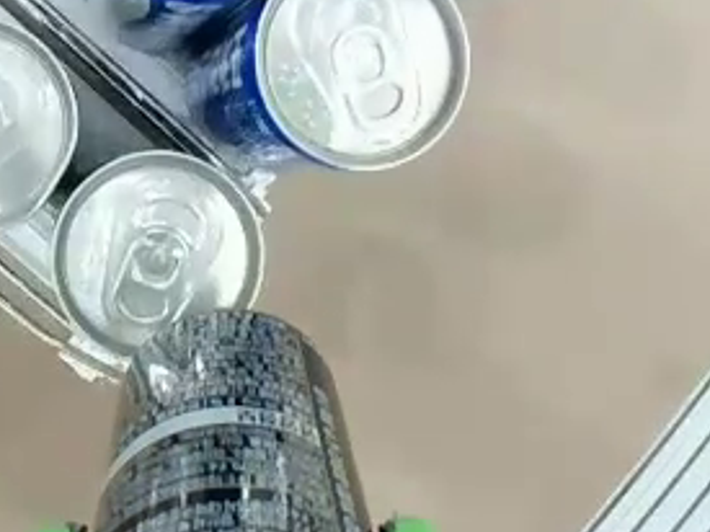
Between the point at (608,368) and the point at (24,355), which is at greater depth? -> point at (608,368)
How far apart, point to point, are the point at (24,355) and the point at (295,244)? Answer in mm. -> 113
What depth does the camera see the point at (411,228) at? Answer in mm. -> 373
